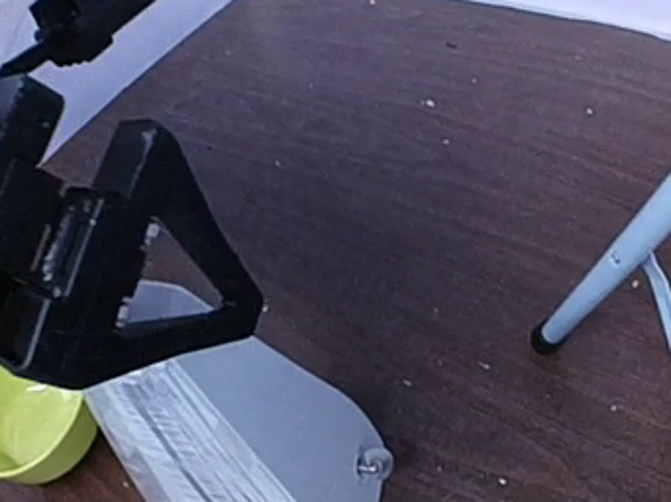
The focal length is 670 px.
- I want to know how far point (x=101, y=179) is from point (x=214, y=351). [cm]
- 9.9 centimeters
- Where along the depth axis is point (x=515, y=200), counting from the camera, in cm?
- 47.3 centimeters
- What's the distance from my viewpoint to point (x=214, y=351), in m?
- 0.241 meters
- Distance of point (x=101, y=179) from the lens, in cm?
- 16.0 centimeters
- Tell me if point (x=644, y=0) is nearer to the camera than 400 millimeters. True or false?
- false
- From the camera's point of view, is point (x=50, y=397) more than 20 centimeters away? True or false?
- true
